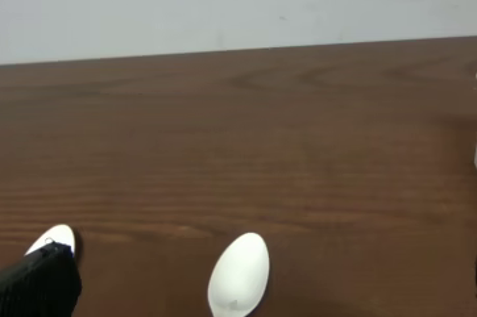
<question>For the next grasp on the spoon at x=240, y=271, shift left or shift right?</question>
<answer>Left</answer>
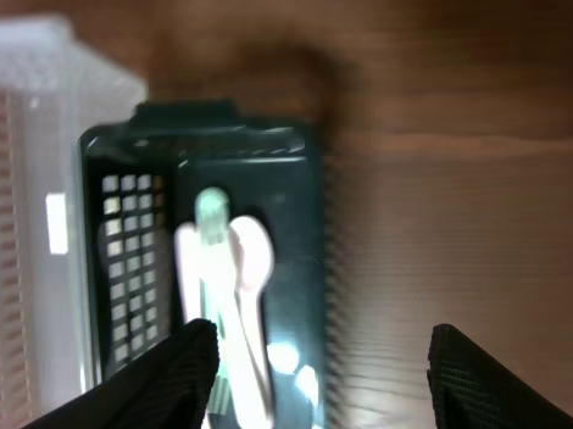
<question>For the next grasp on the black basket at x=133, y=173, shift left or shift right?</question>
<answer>Left</answer>
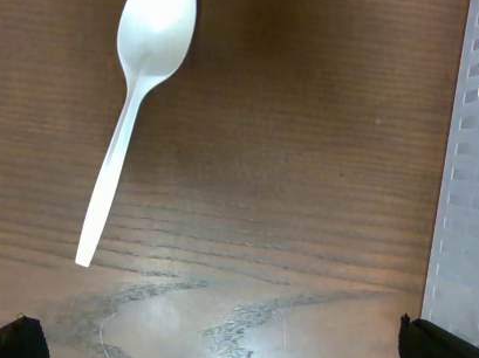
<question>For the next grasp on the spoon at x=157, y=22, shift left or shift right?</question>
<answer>Left</answer>
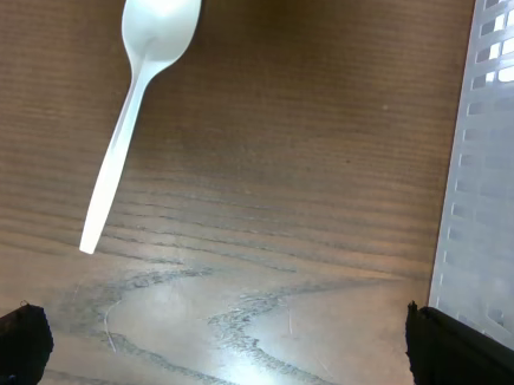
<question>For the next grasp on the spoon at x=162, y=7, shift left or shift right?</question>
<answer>Left</answer>
